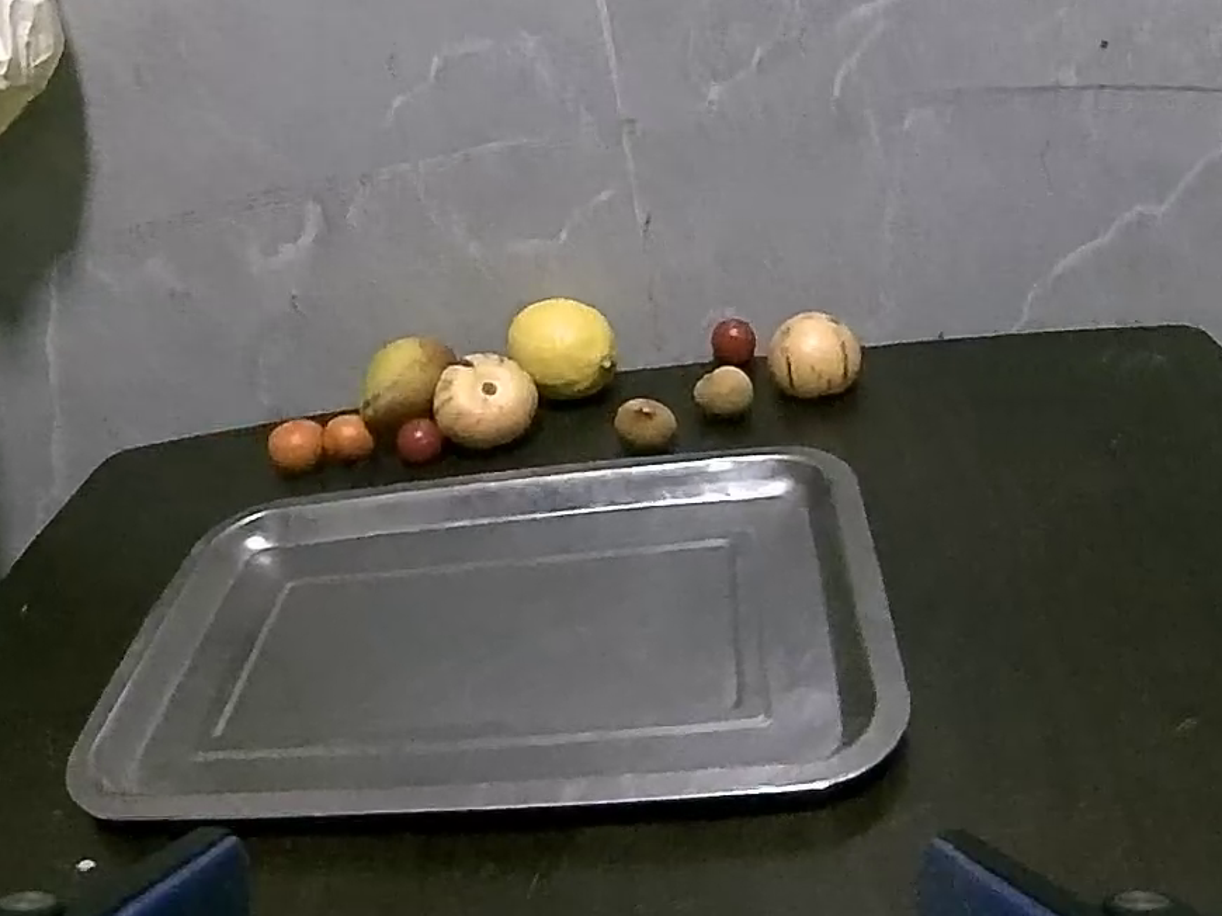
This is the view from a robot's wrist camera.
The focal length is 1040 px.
How far off is the dark red round fruit at pixel (732, 337) from whoever took this picture? Give it in m. Round it. Tell me briefly.
=> Somewhere near 0.56 meters.
Tell me the width of the lemon at pixel (561, 337) in the real world. Give it in m. Round it. Answer in a sentence.
=> I'd say 0.06 meters.
Which is closer: the lemon at pixel (561, 337), the metal tray at pixel (679, 623)? Tell me briefly.
=> The metal tray, by the look of it.
